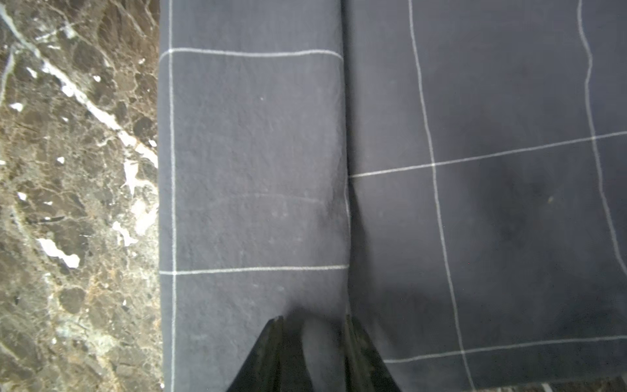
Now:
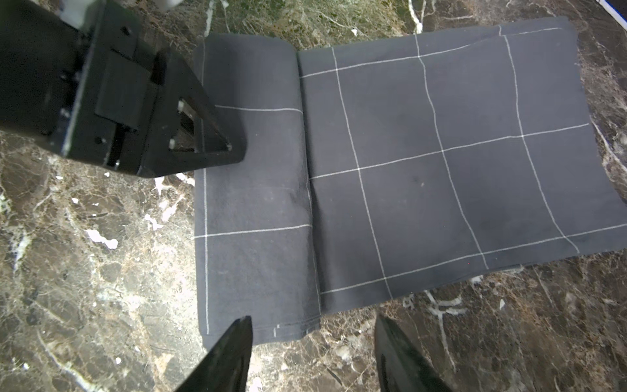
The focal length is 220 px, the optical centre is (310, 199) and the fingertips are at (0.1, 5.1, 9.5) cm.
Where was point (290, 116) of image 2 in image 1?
[321, 66]
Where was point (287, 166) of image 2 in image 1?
[313, 159]
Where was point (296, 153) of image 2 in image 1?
[329, 134]
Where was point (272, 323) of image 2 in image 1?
out of view
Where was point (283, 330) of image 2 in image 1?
out of view
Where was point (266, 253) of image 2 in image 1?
[271, 308]
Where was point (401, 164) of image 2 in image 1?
[512, 160]
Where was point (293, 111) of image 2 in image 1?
[327, 56]
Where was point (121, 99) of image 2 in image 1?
out of view
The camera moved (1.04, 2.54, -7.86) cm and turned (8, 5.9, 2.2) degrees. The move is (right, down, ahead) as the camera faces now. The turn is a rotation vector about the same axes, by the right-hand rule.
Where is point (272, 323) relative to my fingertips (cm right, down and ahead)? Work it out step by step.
In image 1: out of view, so can't triangulate
Estimated depth ≈ 15.9 cm
Right of the camera ≈ -2.7 cm
Down from the camera ≈ 8.3 cm
From the fingertips = (right, down, depth) - fingertips = (-2.7, 8.3, 15.9) - (0.1, 5.1, 9.5) = (-2.8, 3.2, 6.4) cm
Between the fingers? no
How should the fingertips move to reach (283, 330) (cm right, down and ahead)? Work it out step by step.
In image 1: out of view, so can't triangulate
Estimated depth ≈ 15.9 cm
Right of the camera ≈ -2.0 cm
Down from the camera ≈ 8.8 cm
From the fingertips = (right, down, depth) - fingertips = (-2.0, 8.8, 15.9) - (0.1, 5.1, 9.5) = (-2.1, 3.7, 6.4) cm
Between the fingers? no
